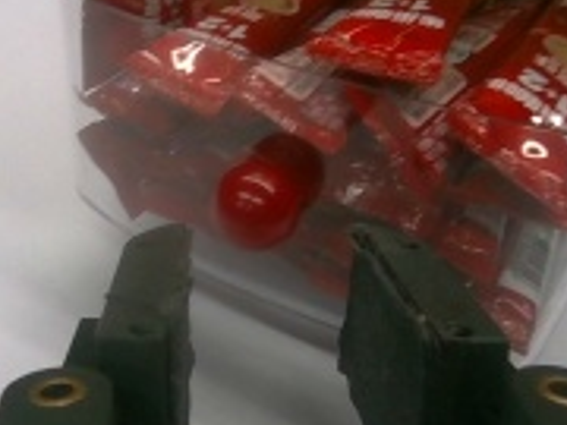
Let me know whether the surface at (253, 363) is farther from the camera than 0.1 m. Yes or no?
Yes
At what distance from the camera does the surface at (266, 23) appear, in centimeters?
17.4 cm
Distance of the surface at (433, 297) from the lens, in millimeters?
81 mm
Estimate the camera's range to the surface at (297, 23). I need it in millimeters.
184 mm
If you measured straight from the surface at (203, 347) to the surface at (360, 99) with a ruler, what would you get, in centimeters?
7.9 cm
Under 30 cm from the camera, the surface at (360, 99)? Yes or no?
Yes
